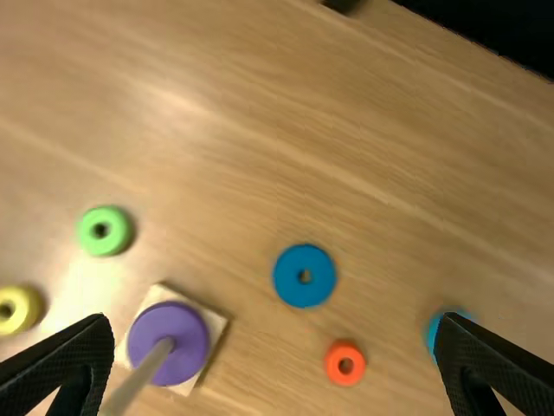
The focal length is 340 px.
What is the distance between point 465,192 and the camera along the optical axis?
39.4 centimetres

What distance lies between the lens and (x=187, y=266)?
1.179 feet

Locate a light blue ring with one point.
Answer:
(431,335)

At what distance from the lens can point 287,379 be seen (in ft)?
1.17

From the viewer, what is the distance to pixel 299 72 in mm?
393

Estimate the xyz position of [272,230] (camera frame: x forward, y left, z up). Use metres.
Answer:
(0.371, -0.001, -0.022)

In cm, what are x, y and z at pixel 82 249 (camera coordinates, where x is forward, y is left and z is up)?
(35.2, 19.9, -4.2)

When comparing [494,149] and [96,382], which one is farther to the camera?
[494,149]

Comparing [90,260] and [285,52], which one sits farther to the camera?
[285,52]

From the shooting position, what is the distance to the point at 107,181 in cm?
36.2

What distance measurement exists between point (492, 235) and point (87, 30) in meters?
0.52

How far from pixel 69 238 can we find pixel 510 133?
1.721ft

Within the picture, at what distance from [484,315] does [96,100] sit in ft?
1.64

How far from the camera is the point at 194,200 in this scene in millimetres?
368

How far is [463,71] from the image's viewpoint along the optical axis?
411 millimetres

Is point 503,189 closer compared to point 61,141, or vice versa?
point 61,141

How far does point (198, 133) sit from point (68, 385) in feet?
1.05

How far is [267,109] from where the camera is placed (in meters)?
0.39
